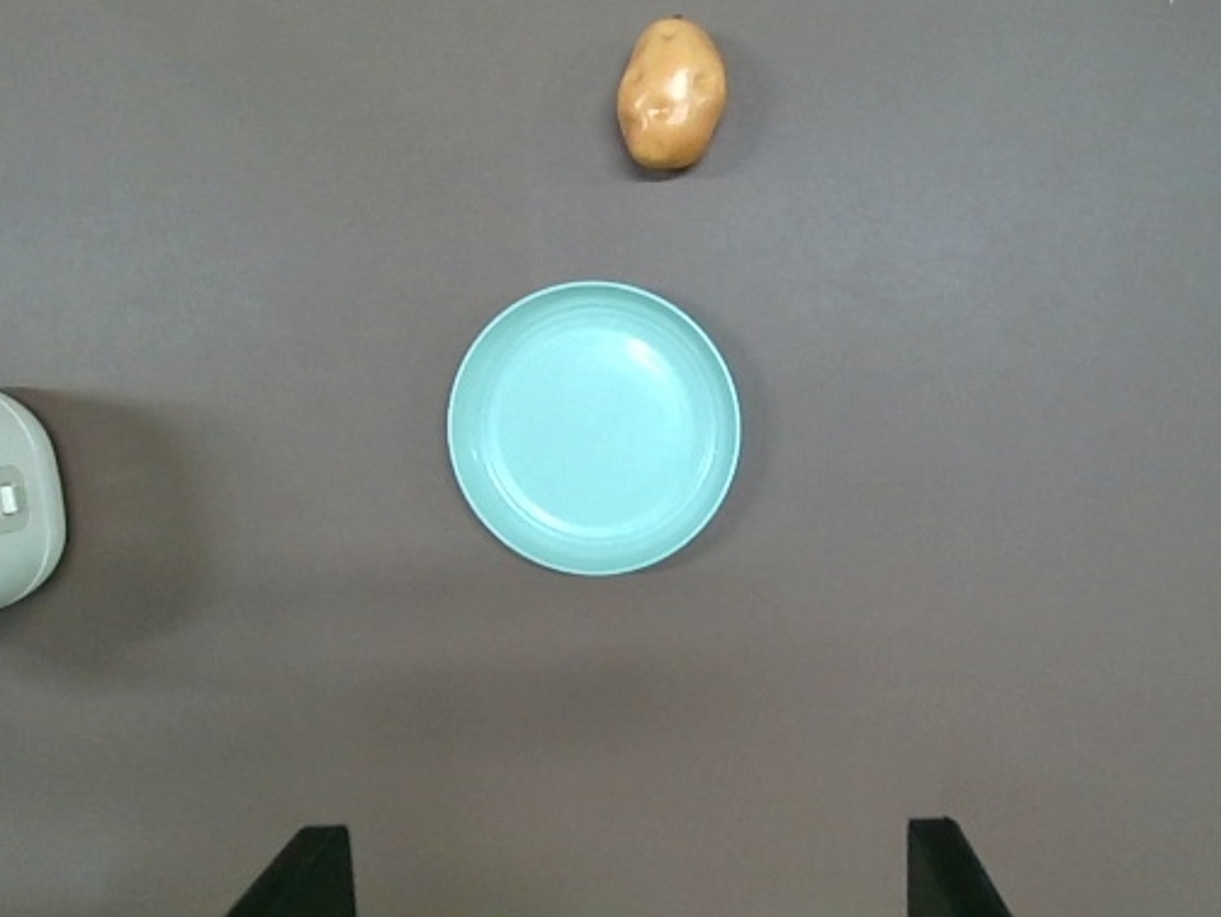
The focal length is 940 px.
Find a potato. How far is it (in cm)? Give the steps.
Position in the image: (674, 76)
Endpoints: (642, 165), (700, 28)
Apparent size = sqrt((700 - 642)^2 + (165 - 28)^2) = 149 px
Physical size ≈ 9.0 cm
Distance from the camera = focal length * physical size / apparent size = 940 * 9.0 / 149 = 56.8 cm
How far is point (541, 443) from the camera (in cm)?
64.6
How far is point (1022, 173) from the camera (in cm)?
62.6
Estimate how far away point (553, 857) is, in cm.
69.4
